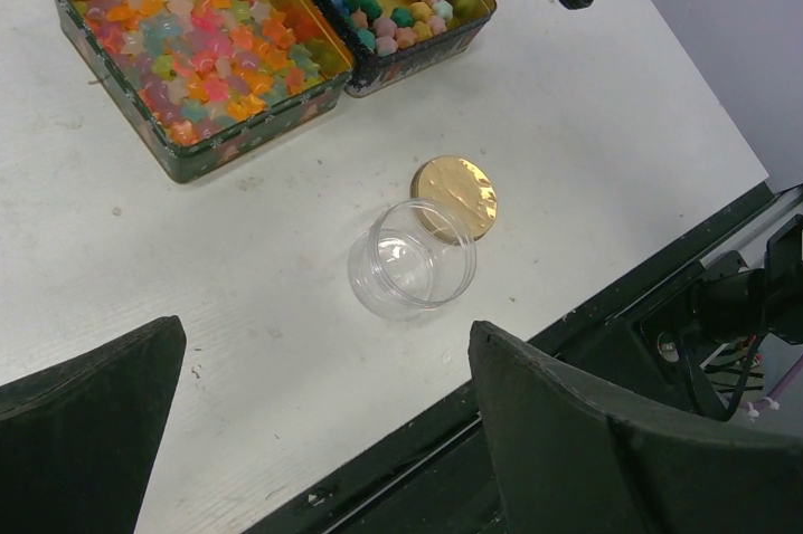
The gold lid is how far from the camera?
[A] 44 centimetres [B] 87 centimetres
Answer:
A
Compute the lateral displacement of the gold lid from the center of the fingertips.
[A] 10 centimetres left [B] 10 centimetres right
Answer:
B
